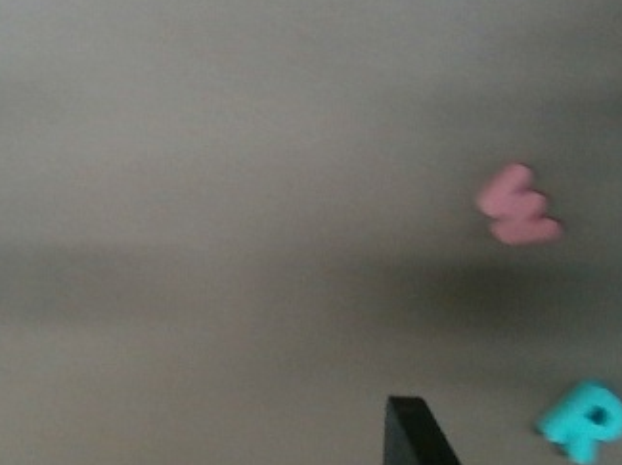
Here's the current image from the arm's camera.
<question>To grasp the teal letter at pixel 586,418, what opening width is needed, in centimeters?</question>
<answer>About 3.4cm</answer>
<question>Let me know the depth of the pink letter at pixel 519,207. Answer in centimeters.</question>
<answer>About 32.0cm</answer>
